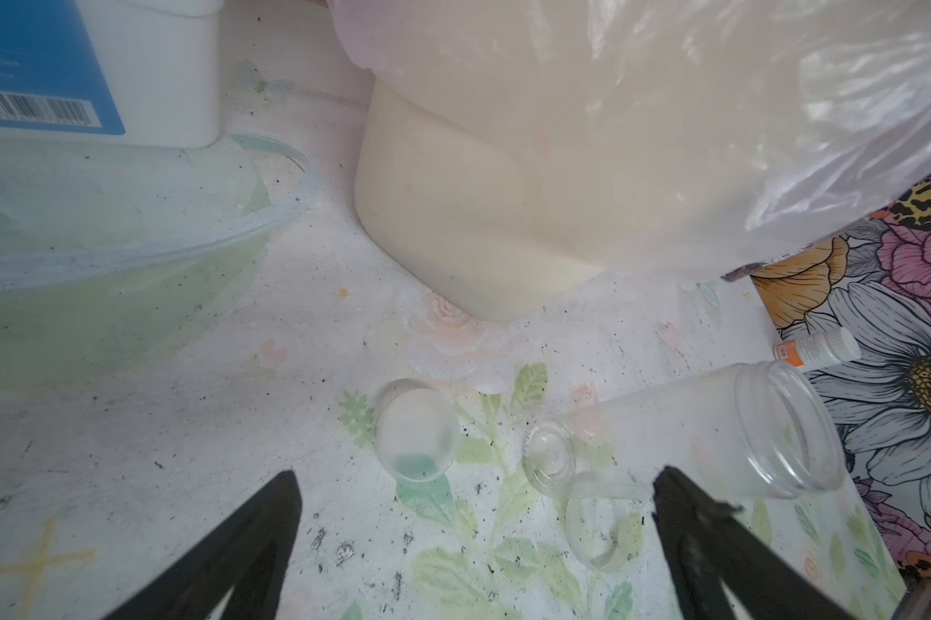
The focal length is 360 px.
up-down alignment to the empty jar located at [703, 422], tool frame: 0.040 m down.
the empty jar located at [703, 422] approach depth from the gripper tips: 0.061 m.
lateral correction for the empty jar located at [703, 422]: Right.
